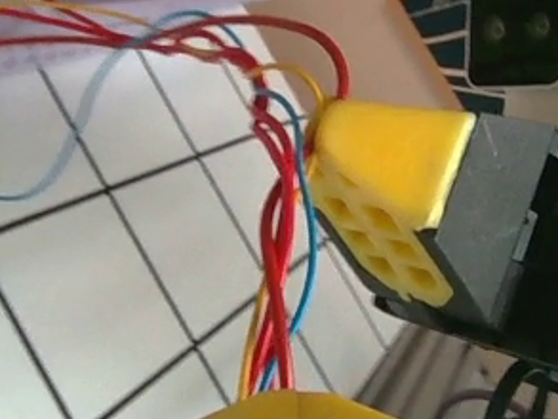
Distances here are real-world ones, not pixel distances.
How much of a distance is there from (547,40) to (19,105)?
0.274 metres

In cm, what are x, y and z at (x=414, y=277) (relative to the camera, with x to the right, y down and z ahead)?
(3.8, 1.9, 21.3)

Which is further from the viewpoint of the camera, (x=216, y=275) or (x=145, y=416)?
(x=216, y=275)

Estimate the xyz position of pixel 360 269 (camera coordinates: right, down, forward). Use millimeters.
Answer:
(25, 18, 235)

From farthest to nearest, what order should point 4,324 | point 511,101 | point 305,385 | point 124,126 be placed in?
point 305,385 → point 124,126 → point 4,324 → point 511,101

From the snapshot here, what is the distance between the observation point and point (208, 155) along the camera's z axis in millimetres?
522

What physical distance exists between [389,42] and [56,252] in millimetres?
426

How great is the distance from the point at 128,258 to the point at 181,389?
76mm

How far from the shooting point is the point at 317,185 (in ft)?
0.691

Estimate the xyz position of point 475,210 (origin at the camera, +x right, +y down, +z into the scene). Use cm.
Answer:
(5.1, 0.0, 19.8)

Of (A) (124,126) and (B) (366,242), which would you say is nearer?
(B) (366,242)

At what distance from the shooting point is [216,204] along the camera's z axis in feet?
1.655

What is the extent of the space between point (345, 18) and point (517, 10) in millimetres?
471

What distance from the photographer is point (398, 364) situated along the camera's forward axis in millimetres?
605

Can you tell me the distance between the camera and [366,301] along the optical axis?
0.613 meters

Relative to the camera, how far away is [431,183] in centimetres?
19.0

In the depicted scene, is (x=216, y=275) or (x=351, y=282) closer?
(x=216, y=275)

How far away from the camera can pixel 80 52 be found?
0.456 m

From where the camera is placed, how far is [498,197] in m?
0.202

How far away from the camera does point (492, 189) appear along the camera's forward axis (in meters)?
0.201

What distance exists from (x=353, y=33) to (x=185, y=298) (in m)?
0.369

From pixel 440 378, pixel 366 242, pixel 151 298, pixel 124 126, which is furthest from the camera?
pixel 440 378

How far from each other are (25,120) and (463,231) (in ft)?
0.904
